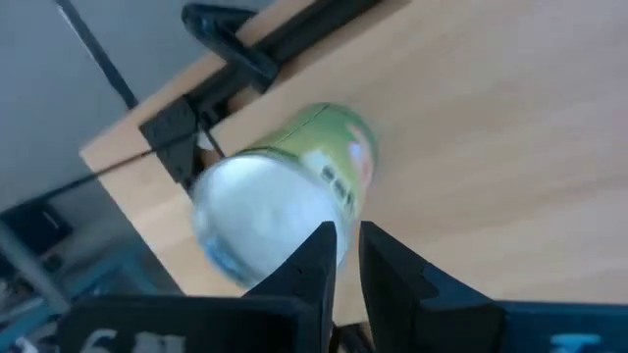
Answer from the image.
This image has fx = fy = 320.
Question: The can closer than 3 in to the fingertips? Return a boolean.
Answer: true

